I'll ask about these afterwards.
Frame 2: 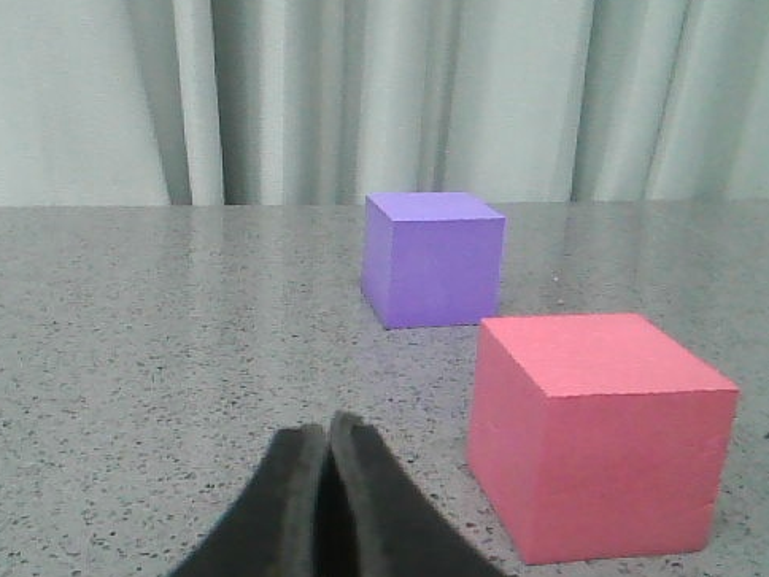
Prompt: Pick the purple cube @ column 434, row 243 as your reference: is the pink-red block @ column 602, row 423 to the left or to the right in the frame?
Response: right

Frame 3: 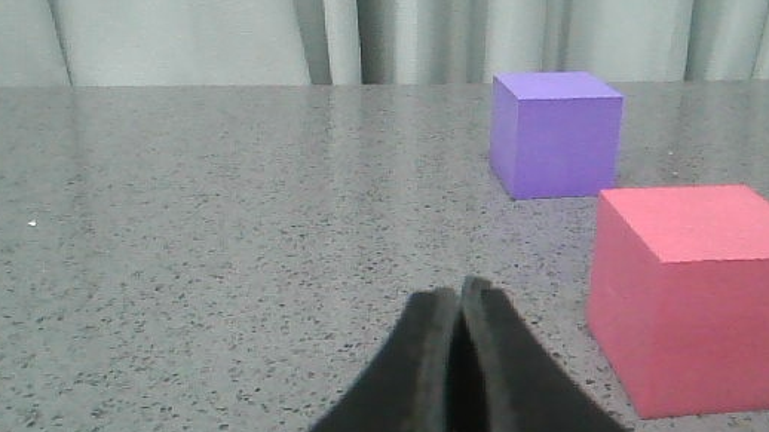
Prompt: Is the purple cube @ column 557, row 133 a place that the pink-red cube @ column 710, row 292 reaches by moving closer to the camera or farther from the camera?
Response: farther

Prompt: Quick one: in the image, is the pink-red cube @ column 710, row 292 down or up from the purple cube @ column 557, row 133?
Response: down

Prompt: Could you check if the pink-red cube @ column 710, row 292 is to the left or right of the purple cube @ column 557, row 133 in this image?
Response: right

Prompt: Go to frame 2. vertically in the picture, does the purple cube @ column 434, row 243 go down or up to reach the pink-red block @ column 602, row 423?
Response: down

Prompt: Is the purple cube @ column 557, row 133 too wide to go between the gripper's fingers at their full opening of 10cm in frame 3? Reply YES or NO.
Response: NO

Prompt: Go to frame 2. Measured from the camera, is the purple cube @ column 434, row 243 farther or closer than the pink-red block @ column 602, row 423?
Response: farther

